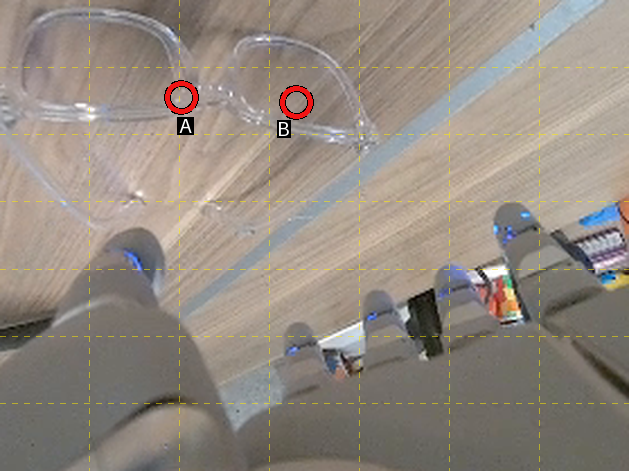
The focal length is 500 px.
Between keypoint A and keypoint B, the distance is 5.6 cm.
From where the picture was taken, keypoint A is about 22.2 cm away.
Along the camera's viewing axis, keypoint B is 24.4 cm out.
